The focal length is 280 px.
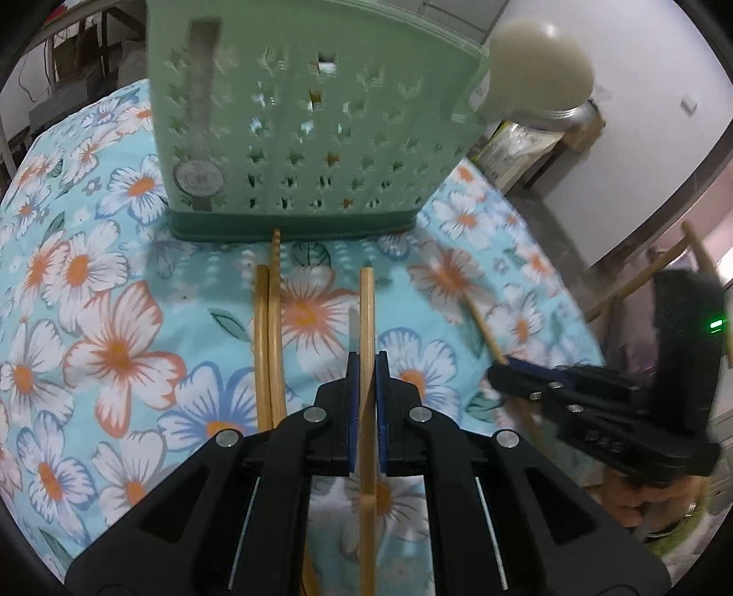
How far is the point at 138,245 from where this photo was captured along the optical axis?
0.122m

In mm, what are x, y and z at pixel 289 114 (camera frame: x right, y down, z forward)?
(-32, -72, 95)

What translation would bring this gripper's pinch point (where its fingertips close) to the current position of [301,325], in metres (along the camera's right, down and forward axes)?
(-0.034, -0.017, 0.011)

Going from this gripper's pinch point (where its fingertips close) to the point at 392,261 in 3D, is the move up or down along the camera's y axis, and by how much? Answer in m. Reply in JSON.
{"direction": "up", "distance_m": 0.055}

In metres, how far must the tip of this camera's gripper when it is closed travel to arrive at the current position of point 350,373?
0.029

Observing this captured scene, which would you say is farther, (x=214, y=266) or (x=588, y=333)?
(x=588, y=333)

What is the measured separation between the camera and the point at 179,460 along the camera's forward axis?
87 millimetres

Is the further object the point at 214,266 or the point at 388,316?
the point at 388,316

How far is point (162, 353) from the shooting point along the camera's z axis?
0.106 meters

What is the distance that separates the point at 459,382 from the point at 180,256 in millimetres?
178

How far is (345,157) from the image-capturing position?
12.7cm

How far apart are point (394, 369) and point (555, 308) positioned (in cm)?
18.0

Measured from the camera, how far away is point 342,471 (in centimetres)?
6.6

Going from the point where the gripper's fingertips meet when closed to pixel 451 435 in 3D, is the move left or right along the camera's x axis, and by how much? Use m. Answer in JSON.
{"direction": "right", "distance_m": 0.023}

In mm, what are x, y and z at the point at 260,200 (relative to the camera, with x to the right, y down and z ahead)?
(-58, -49, 138)

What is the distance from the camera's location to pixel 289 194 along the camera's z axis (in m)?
0.140

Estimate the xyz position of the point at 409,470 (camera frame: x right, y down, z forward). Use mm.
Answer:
(12, 50, 67)

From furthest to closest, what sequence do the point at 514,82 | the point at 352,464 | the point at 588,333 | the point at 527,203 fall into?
1. the point at 527,203
2. the point at 588,333
3. the point at 514,82
4. the point at 352,464

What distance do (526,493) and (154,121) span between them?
0.595 ft

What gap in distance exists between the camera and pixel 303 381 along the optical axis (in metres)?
0.128

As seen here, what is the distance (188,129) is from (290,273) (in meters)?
0.095

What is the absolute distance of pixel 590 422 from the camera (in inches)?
3.64

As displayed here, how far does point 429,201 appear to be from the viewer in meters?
0.238

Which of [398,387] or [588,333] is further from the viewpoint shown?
[588,333]

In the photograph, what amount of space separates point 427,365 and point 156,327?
14.8cm

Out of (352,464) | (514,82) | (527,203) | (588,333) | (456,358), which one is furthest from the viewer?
(527,203)

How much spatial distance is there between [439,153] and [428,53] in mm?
69
